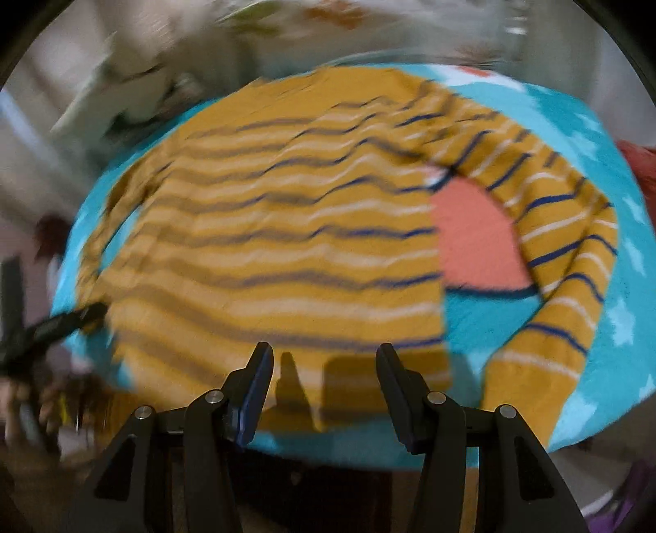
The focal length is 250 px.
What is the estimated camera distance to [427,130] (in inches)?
7.36

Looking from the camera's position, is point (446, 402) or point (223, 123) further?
point (223, 123)

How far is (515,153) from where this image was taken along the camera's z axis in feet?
0.446

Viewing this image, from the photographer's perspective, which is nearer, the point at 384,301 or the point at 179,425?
the point at 179,425

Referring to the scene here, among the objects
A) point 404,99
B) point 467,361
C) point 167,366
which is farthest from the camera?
point 404,99

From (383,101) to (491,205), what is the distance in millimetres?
147

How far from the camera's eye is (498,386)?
11.8 centimetres

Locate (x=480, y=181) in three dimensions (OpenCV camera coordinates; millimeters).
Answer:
(129, -81, 167)

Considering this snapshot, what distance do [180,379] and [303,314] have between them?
114 millimetres

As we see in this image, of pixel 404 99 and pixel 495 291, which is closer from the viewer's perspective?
pixel 495 291

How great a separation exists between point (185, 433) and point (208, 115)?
43.1 cm

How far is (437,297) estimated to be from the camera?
14.8 cm

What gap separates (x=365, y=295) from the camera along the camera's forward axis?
0.531 ft

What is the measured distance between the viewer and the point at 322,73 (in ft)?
0.883

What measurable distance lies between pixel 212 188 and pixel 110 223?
0.794 feet

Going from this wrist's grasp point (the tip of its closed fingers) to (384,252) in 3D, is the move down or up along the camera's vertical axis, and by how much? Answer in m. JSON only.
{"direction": "up", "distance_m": 0.056}

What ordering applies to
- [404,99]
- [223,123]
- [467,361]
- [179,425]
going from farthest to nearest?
[223,123]
[404,99]
[467,361]
[179,425]

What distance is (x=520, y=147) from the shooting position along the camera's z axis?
0.133 meters

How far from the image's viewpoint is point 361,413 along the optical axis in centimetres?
13.8

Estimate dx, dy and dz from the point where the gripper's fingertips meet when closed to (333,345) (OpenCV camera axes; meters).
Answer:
(0.005, 0.004, 0.027)

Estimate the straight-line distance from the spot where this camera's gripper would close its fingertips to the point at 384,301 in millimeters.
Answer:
52

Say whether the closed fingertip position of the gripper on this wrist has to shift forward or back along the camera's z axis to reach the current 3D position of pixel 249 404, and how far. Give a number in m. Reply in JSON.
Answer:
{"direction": "back", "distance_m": 0.053}

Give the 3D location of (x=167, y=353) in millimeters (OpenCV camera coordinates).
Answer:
(-129, 60, 174)

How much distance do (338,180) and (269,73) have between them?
0.344m

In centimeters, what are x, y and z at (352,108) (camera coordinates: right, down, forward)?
(2.9, -17.3, 21.1)

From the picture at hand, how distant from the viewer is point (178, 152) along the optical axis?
0.258 metres
